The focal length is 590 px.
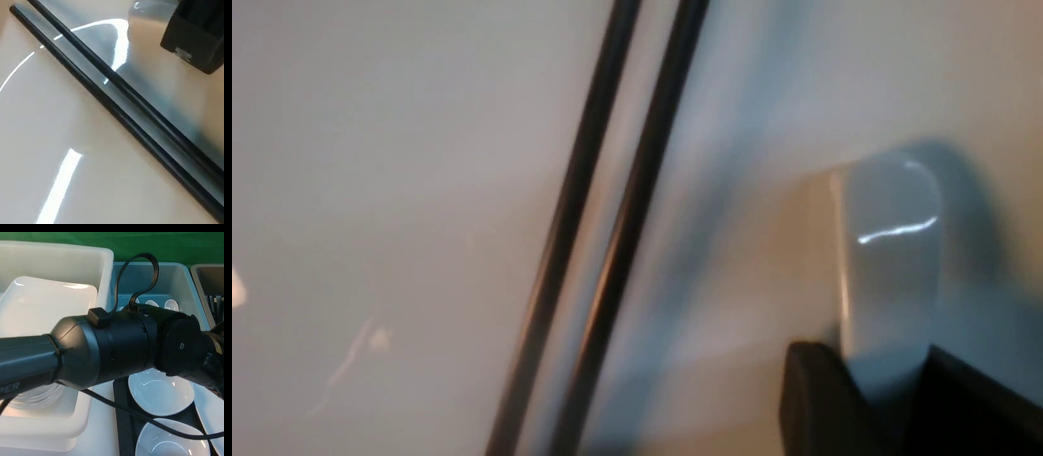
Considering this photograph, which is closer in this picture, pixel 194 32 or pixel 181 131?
pixel 194 32

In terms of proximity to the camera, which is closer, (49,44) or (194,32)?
(194,32)

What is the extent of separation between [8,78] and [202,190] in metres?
0.117

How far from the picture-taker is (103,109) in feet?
1.006

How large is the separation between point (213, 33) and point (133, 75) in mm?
83

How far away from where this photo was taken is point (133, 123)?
299mm

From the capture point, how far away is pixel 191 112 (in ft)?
1.006

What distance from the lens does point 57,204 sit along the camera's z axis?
28.2cm

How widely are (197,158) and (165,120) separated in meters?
0.026

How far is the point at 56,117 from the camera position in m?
0.303

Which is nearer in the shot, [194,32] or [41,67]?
[194,32]

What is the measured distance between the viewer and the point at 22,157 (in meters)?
0.292

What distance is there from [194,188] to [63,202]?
64 millimetres

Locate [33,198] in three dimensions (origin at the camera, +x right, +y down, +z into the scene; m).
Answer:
(-0.038, 0.042, 0.283)

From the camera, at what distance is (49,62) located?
0.318 meters

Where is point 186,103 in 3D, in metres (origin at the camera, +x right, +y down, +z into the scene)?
(0.039, -0.005, 0.309)

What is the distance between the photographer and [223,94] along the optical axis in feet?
1.022

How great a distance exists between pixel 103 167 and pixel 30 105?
0.170 feet

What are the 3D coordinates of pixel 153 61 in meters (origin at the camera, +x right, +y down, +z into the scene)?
(0.022, -0.027, 0.320)

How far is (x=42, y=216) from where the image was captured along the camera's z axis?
0.279 m

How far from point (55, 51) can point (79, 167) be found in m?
0.067
